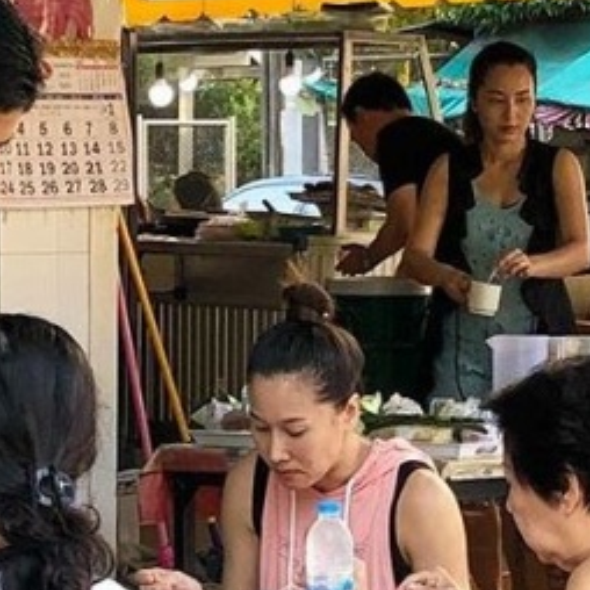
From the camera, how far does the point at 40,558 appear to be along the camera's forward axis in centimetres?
255

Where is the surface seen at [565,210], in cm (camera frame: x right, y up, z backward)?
(82, 26, -708)

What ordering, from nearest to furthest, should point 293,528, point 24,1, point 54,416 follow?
1. point 54,416
2. point 293,528
3. point 24,1

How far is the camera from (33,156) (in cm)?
660

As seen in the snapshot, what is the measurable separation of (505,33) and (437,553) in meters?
15.0

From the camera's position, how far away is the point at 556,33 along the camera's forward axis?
1862cm

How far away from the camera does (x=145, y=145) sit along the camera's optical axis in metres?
13.7

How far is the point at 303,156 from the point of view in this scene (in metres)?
20.7

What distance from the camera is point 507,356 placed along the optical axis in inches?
266

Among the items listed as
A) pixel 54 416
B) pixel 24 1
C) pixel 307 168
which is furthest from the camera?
pixel 307 168

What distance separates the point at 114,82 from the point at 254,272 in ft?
12.4

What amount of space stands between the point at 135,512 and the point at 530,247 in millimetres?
1542

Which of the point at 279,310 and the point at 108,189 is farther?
the point at 279,310

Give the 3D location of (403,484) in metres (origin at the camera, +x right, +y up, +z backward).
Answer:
(0.19, -0.33, -4.08)

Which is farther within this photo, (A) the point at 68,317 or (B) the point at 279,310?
(B) the point at 279,310

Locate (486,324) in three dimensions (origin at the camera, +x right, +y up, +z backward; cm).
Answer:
(58, -9, -704)

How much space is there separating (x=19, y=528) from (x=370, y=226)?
8812mm

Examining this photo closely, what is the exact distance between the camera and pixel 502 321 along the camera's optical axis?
7.02m

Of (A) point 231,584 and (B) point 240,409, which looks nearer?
(A) point 231,584

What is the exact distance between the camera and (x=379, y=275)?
9.65 metres

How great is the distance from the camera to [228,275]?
35.0 ft

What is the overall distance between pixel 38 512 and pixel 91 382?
17 centimetres

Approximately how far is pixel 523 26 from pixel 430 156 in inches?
414
